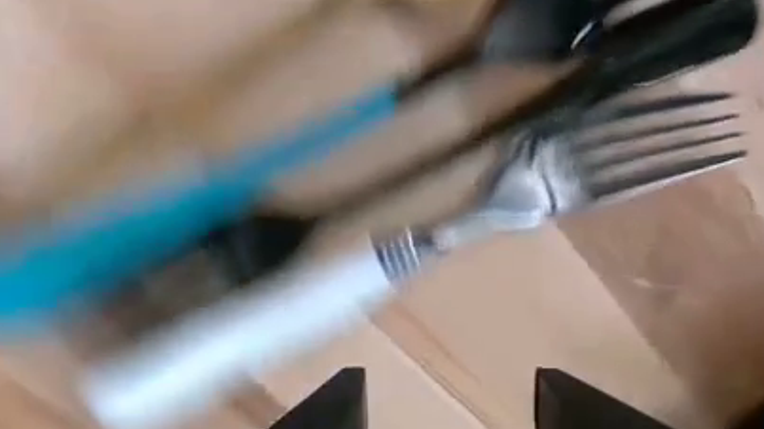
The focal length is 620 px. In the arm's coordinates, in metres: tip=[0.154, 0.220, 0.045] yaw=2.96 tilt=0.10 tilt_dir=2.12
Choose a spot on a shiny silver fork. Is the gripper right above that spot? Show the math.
Shiny silver fork: pixel (607, 152)
Spot straight below the gripper: (426, 254)
Error right in the image ≈ 0.047 m
Error up in the image ≈ 0.026 m
Image right, in the arm's axes = (cos(yaw), sin(yaw)) = (cos(2.96), sin(2.96)) = (-0.984, 0.181)
Image up, in the arm's axes = (-sin(yaw), cos(yaw)) = (-0.181, -0.984)
Move = error right × image right + error up × image up = 0.047 × (-0.984, 0.181) + 0.026 × (-0.181, -0.984) = (-0.051, -0.017) m
New position = tip + move = (0.154, 0.220) + (-0.051, -0.017) = (0.103, 0.203) m
Distance to move = √((-0.051)² + (-0.017)²) = 0.054 m
Lined up (within 0.02 m)? 0.054 ≥ 0.02, so no
